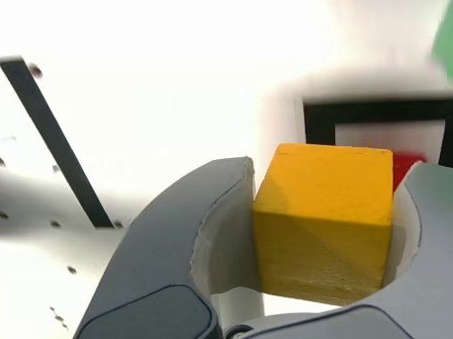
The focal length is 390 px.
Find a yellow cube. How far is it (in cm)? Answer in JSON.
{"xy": [341, 246], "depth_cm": 10.9}
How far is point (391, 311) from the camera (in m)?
0.061
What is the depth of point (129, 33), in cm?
21.7
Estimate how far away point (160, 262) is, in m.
0.081
